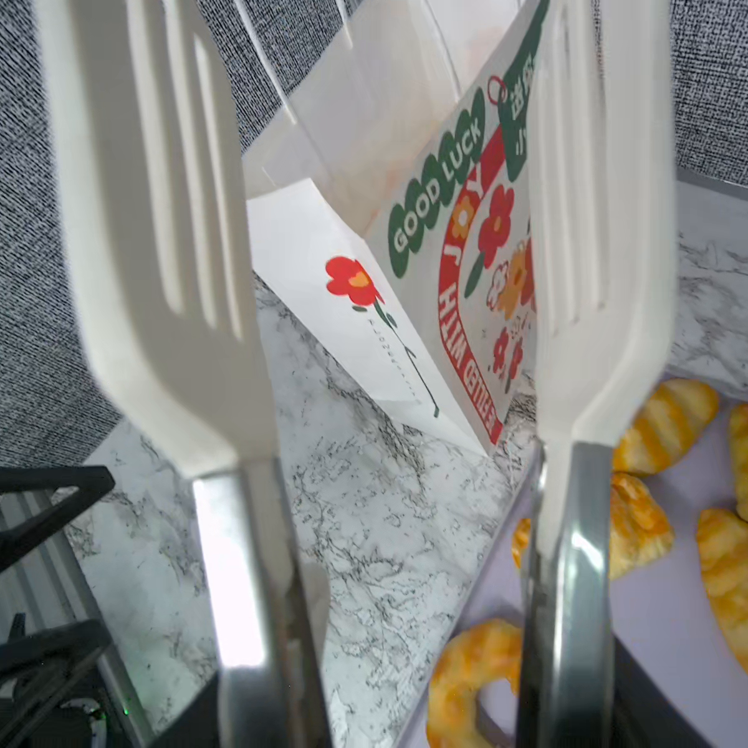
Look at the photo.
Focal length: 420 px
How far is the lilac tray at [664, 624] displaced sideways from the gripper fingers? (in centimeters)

Right: 16.5 centimeters.

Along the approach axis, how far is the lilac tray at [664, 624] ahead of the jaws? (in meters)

0.121 meters.

